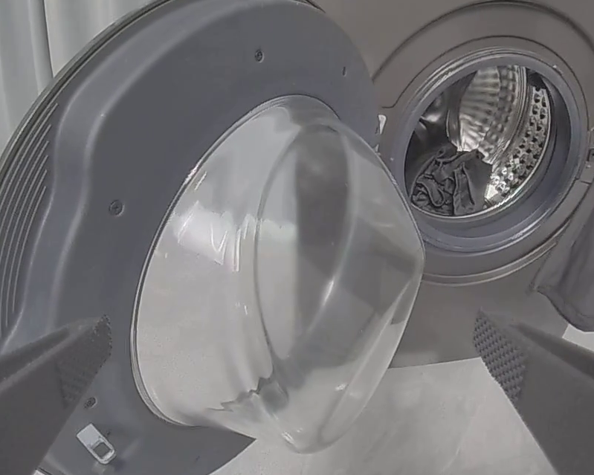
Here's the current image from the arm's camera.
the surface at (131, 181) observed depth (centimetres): 18.2
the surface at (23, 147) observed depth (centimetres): 15.4
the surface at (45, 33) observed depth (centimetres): 80.9
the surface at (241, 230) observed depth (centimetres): 23.0
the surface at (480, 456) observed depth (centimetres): 63.4
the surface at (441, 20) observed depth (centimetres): 41.9
